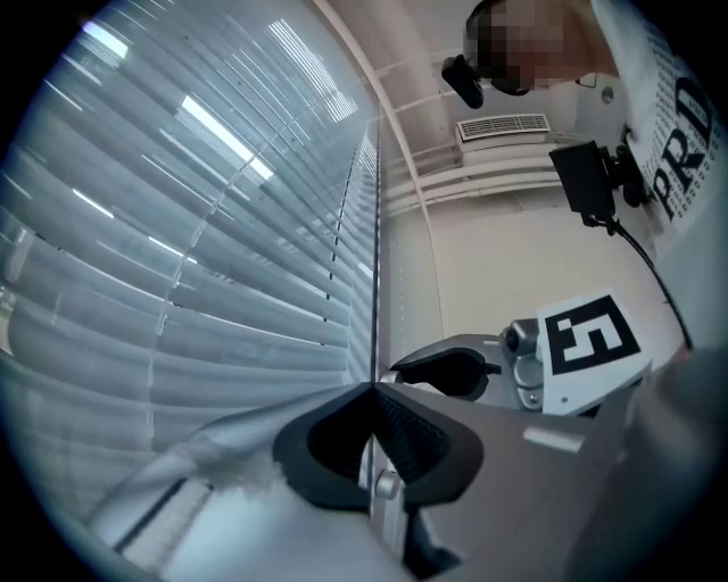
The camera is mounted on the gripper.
Pixel column 485, row 302 — depth?
Answer: Its depth is about 1.37 meters.
how far pixel column 507, row 237 from pixel column 510, row 234
Answer: Looks like 0.04 meters.
Which is nearest the camera out of pixel column 485, row 397 and pixel column 461, row 249?
Answer: pixel column 485, row 397
